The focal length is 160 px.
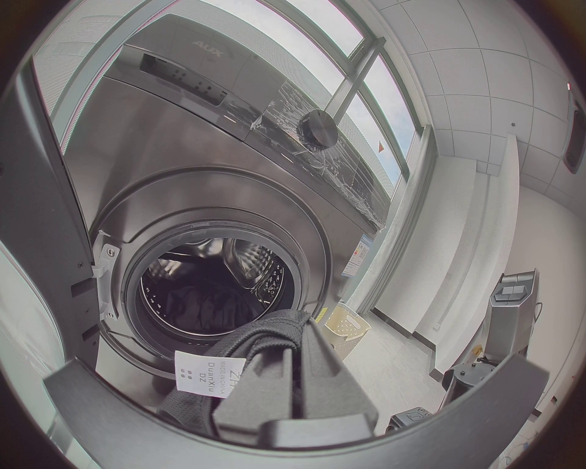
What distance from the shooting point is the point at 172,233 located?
0.165 m

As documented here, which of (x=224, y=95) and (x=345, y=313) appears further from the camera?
(x=345, y=313)

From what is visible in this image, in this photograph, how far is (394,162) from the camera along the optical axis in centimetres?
166.4

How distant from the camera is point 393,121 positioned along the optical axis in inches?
55.92

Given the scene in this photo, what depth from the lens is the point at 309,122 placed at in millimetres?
187

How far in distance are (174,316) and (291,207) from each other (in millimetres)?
386

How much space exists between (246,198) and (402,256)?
7.920 feet

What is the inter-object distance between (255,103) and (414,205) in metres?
2.259

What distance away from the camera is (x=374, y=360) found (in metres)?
0.971

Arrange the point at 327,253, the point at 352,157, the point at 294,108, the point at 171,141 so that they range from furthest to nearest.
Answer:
the point at 327,253
the point at 352,157
the point at 294,108
the point at 171,141

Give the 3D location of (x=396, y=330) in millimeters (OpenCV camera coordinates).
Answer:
(1441, 1339, 1731)

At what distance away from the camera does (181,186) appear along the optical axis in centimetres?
15.7

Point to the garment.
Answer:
(262,337)

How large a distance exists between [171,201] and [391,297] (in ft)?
8.153

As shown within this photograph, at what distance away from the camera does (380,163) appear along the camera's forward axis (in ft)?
5.117

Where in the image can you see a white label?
[209,374]

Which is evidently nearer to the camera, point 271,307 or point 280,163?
point 280,163

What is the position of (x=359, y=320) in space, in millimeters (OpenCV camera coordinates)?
(390, 506, 820)

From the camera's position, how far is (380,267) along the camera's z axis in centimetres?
168.2
